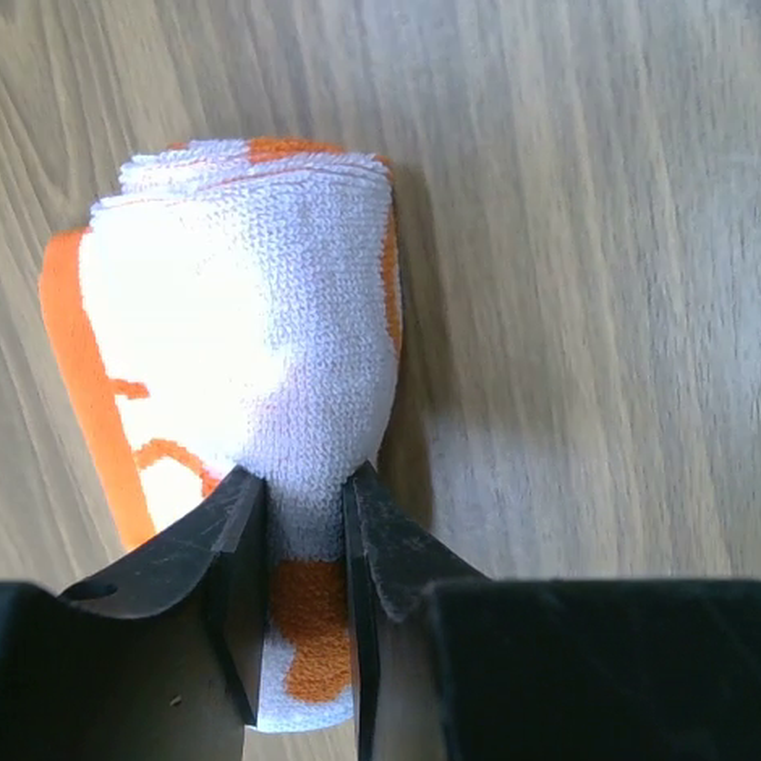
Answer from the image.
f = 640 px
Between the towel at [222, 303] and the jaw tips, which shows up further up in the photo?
The towel at [222, 303].

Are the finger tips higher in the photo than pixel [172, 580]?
Yes.

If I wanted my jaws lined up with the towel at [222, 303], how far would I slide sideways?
Left 1.5 centimetres.

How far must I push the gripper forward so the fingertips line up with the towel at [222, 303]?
0.6 centimetres.

